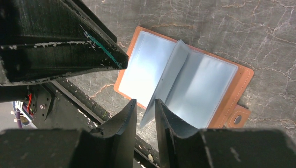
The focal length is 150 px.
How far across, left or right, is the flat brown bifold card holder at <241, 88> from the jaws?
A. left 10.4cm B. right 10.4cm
B
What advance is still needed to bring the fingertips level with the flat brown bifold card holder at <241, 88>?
1.9cm
